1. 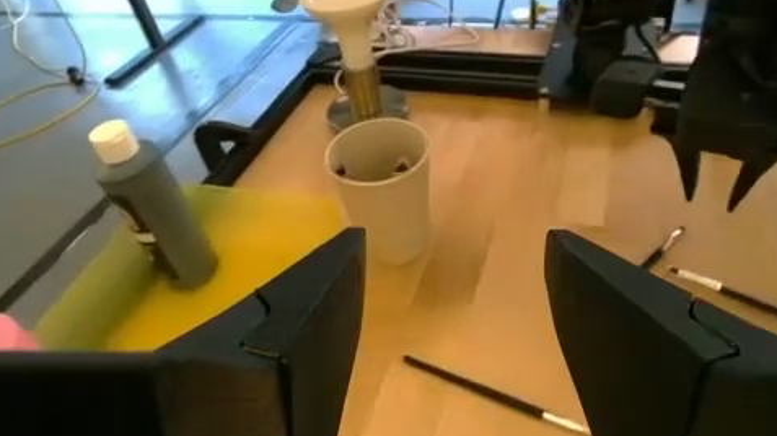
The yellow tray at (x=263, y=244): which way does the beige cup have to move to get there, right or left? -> left
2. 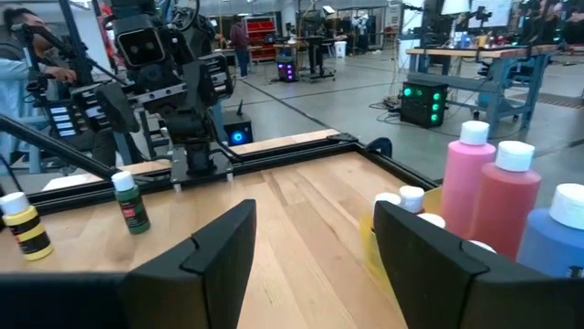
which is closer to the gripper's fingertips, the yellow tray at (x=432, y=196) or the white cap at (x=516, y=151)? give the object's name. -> the white cap
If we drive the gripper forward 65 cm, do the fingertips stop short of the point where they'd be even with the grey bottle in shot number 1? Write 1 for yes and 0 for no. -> 0
